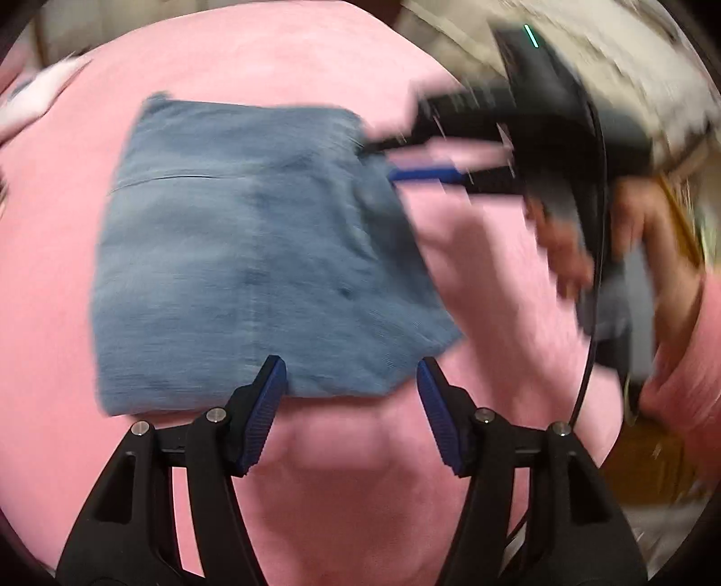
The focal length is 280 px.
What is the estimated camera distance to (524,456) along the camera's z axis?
63mm

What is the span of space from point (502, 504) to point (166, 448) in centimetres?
9.4

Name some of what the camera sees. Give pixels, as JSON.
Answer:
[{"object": "pink bedspread", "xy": [352, 496]}]

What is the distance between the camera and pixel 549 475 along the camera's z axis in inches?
1.94

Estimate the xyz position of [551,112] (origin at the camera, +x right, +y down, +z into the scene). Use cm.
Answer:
(7.0, -6.3, 6.6)

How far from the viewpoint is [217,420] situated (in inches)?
2.87

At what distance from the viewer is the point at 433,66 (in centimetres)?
53.6

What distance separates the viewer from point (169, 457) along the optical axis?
0.059m

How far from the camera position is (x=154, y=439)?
60 millimetres

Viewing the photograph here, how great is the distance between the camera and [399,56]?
51.6 cm

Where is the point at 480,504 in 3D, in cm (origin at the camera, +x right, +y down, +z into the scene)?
(2.8, 4.9, 4.3)

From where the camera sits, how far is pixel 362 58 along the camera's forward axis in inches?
18.39
